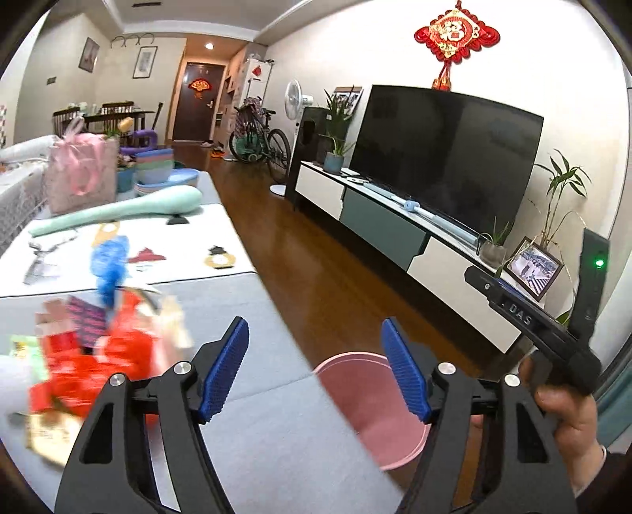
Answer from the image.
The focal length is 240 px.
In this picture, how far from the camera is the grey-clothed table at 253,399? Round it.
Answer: Close to 20 cm.
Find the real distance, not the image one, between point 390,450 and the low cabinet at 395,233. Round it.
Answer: Roughly 94 cm in a straight line.
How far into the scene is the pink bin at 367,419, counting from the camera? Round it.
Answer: 50 cm, roughly.
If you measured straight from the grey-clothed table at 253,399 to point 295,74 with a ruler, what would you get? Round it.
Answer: Close to 338 cm.
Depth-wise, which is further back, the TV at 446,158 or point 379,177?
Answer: point 379,177
